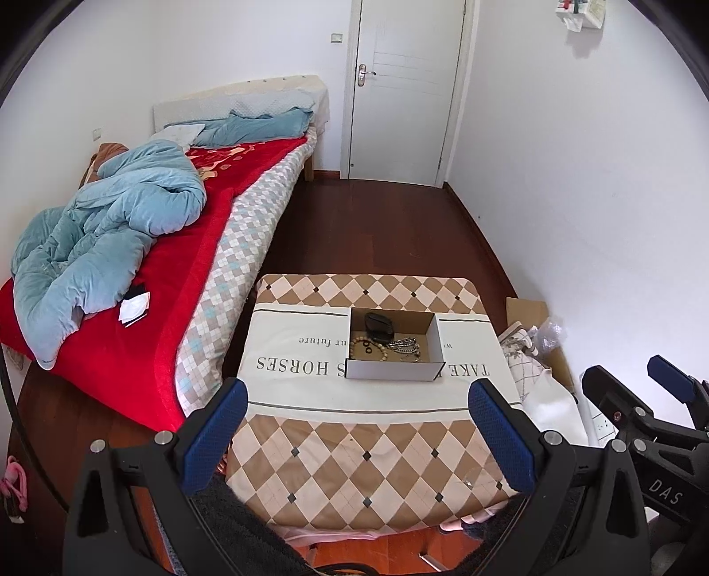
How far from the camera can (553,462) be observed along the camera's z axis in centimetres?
5.2

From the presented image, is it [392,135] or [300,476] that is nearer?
[300,476]

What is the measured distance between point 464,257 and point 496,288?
11.83 inches

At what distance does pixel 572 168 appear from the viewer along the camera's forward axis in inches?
30.30

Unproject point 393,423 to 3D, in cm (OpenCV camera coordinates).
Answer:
(6.7, 22.0, 45.2)

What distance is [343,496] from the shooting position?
1.166ft

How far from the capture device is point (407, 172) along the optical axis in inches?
87.71

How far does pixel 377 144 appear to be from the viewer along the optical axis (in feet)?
6.656

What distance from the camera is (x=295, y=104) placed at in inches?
64.80

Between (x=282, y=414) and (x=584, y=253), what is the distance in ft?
3.742

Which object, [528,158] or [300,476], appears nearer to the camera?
[300,476]

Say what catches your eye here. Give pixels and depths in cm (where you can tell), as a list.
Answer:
- open cardboard box [395, 370]: 48.2 cm
- bed [150, 282]: 56.4 cm
- silver chain [406, 344]
- black case [379, 322]: 54.6 cm
- checked cloth [355, 461]: 39.8 cm
- wooden bead bracelet [370, 350]

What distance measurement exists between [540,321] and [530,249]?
40.6cm

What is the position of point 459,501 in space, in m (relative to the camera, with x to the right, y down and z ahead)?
(0.177, 0.343, 0.348)

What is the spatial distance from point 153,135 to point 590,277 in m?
3.097

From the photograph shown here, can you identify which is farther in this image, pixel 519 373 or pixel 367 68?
pixel 367 68

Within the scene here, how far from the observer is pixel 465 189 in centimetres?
189.2

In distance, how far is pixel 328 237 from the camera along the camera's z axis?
1614 mm
